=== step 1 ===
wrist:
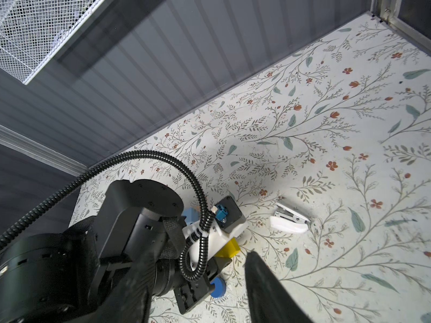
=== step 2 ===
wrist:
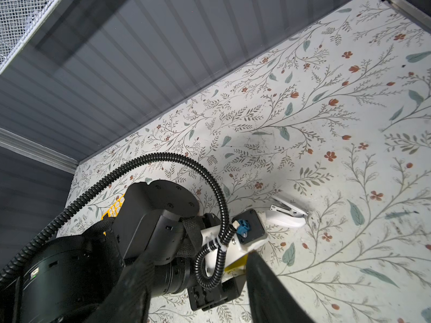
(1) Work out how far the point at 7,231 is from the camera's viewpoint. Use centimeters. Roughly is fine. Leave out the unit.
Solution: 57
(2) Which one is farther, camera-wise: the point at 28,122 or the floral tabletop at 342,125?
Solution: point at 28,122
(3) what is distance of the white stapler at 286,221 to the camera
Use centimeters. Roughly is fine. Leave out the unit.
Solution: 30
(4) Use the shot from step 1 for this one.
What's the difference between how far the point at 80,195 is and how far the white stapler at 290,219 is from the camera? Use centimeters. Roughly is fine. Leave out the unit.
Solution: 43
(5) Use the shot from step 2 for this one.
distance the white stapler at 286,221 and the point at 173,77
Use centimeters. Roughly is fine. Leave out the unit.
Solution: 49
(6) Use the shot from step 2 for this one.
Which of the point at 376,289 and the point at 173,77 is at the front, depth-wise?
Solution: point at 376,289
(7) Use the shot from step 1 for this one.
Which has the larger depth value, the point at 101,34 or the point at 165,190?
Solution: point at 101,34
